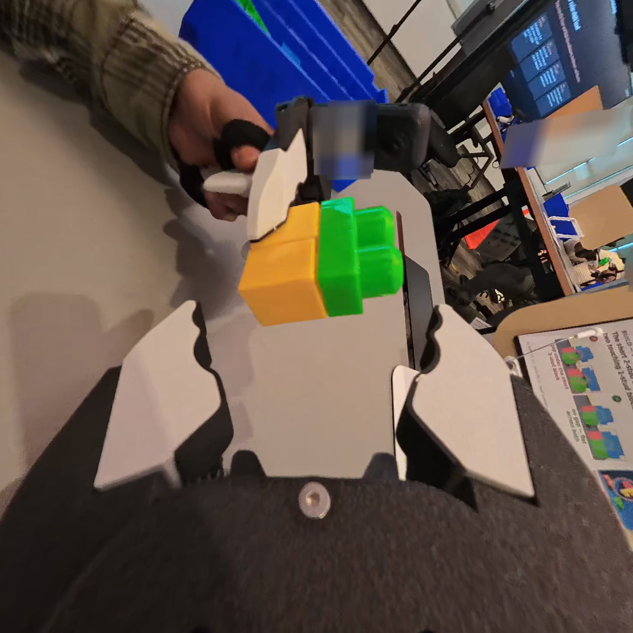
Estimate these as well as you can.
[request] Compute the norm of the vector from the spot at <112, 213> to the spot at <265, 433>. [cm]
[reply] 24.8 cm
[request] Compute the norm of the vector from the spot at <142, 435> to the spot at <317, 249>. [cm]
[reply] 10.0 cm
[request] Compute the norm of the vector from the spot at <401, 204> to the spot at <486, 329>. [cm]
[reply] 81.6 cm
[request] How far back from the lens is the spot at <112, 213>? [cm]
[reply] 23.6 cm
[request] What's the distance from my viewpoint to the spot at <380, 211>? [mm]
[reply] 142 mm
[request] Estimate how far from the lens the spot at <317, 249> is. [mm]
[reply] 131 mm
